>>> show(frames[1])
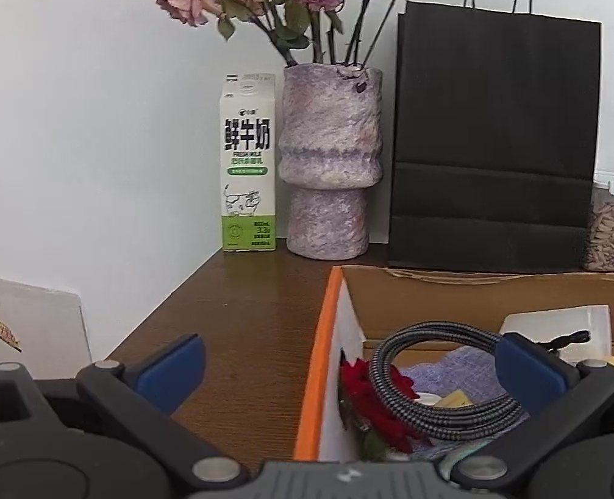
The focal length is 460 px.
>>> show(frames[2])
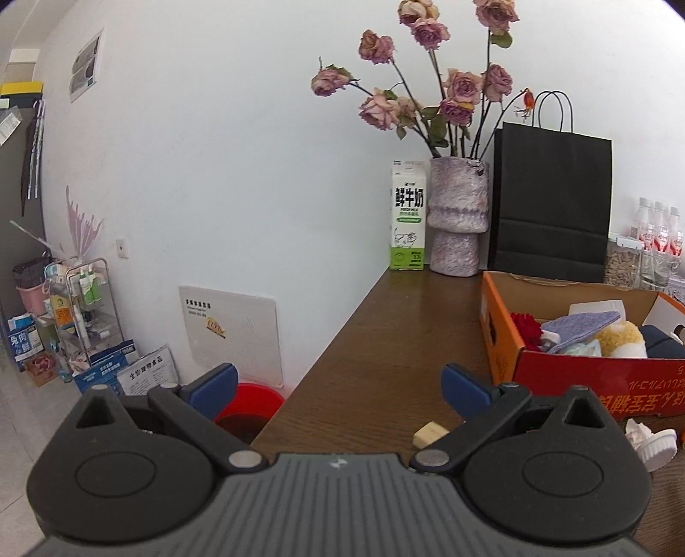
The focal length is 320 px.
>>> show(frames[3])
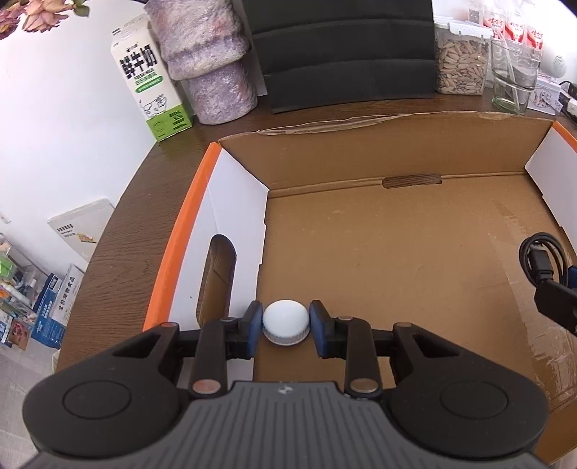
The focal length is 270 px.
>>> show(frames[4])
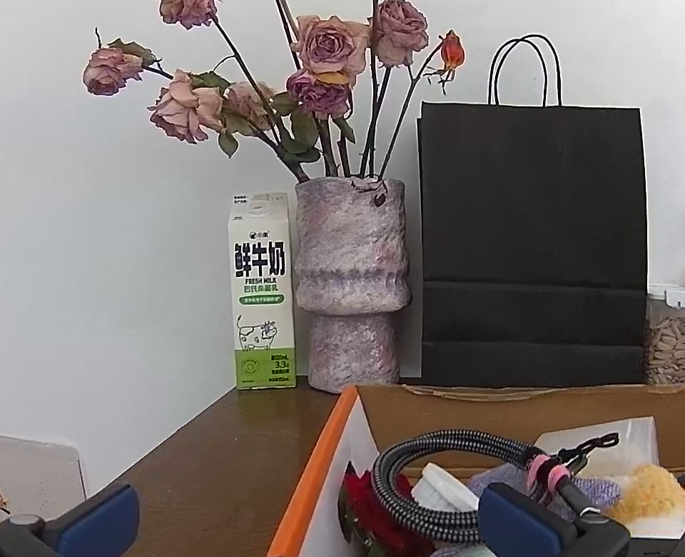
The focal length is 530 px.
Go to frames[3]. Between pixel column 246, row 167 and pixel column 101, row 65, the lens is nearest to pixel column 246, row 167.
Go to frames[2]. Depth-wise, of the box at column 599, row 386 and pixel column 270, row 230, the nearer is the box at column 599, row 386.
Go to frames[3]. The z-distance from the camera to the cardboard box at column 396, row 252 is nineteen centimetres.
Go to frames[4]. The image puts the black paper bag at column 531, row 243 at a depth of fifty-five centimetres.
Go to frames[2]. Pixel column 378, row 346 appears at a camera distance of thirty-eight centimetres.
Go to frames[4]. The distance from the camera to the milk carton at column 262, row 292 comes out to sixty-two centimetres.
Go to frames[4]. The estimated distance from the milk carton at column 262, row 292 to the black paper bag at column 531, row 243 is thirty-one centimetres.
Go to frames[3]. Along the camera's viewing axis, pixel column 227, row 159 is twenty centimetres out.
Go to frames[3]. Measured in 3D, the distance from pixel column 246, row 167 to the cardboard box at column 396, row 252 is fourteen centimetres.
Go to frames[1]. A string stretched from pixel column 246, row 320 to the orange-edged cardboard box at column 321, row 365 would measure twenty-two centimetres.
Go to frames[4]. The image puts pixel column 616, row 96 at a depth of sixty-two centimetres.
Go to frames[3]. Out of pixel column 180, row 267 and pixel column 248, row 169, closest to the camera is pixel column 180, row 267.
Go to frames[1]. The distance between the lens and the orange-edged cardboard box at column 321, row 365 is twenty-two centimetres.
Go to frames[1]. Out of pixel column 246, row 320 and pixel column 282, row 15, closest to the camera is pixel column 246, row 320.
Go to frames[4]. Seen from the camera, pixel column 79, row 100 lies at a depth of seventy-six centimetres.
